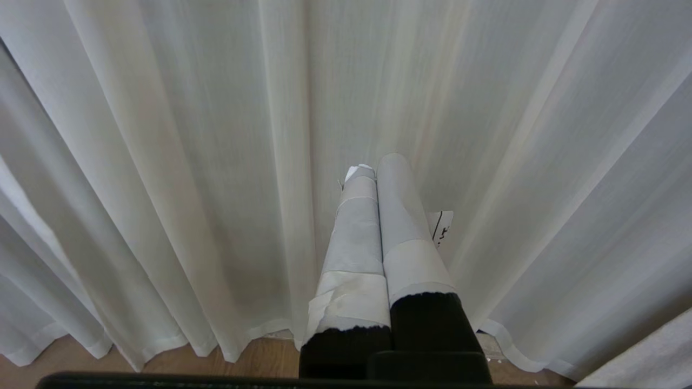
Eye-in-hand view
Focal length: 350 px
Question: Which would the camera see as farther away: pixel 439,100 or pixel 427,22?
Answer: pixel 439,100

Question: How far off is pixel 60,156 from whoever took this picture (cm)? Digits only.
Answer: 52.4

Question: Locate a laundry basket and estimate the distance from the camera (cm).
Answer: can't see any laundry basket

